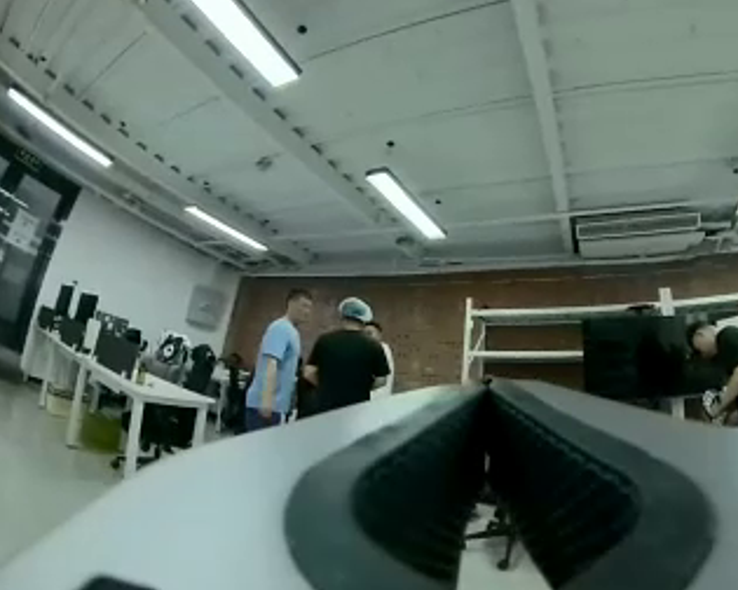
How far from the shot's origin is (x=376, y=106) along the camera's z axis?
91.69 inches

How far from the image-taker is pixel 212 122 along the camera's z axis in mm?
2977

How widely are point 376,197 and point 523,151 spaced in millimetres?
1732

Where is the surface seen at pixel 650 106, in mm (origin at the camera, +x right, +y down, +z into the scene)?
(1822, -1196, 1596)

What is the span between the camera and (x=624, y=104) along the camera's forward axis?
1.65 metres

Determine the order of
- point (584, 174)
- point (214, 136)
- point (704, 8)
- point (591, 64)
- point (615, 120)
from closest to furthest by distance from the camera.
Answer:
point (704, 8) < point (591, 64) < point (615, 120) < point (584, 174) < point (214, 136)

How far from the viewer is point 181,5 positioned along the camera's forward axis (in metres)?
1.75

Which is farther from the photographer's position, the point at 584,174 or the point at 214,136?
the point at 214,136

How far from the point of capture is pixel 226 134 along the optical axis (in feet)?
10.22

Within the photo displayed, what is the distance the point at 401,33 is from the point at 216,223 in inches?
139.20

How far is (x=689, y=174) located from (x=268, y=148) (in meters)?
3.93

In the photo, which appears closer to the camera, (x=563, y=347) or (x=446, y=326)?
(x=563, y=347)

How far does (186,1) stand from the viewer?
1714mm

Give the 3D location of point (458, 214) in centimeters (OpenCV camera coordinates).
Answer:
(94.8, -86.6, 369.0)

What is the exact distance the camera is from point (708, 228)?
250.8 cm

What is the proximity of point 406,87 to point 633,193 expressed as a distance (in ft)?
7.74

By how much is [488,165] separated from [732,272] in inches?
124.60

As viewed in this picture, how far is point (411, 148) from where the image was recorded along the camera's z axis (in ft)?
8.96

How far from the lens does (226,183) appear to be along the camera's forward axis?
13.514 feet

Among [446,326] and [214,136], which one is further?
[446,326]

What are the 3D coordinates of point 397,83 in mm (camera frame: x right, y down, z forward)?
(123, -1375, 2051)

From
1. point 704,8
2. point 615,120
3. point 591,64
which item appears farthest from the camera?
point 615,120

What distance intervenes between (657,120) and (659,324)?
1741 millimetres
